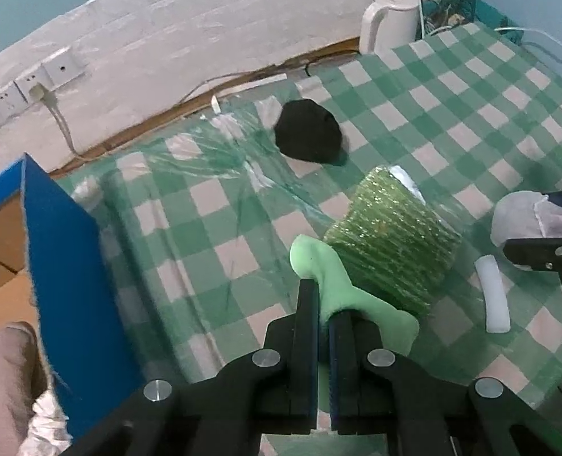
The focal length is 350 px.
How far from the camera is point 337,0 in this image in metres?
0.809

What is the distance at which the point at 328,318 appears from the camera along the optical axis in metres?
0.107

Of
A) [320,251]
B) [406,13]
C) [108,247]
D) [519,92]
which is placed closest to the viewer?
[320,251]

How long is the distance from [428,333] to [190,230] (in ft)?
0.718

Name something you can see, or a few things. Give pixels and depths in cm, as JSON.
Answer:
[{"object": "white kettle", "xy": [391, 19], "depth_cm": 70.7}, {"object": "small white foam roll", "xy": [492, 295], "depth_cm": 24.4}]

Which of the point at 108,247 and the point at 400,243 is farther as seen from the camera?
the point at 108,247

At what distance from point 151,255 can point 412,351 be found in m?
0.227

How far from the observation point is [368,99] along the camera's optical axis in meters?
0.370

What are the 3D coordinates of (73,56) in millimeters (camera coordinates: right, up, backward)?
(-493, 378, -632)

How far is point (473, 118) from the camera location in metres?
0.355

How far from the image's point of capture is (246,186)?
0.328 meters

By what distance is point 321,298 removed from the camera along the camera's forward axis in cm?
11.6

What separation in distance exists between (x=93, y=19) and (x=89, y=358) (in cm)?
72.8

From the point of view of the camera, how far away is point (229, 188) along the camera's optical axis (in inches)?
12.86

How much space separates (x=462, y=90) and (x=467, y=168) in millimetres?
125

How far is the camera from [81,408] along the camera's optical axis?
14.7 cm

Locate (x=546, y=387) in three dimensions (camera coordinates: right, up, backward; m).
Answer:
(0.192, -0.127, -0.185)

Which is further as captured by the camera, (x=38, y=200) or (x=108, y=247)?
(x=108, y=247)
